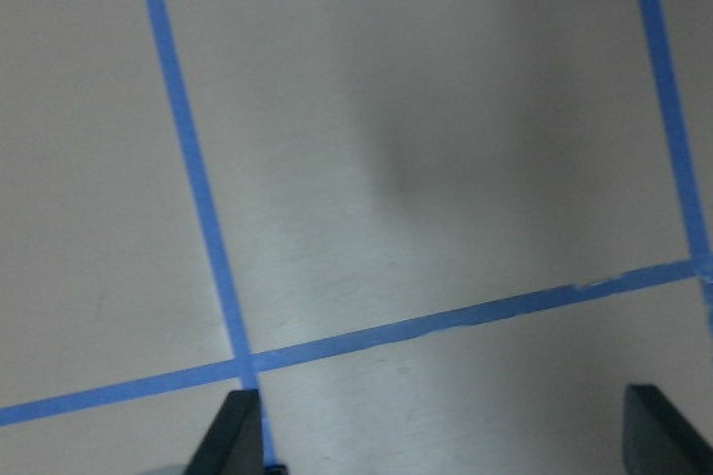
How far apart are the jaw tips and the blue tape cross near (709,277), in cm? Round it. 20cm
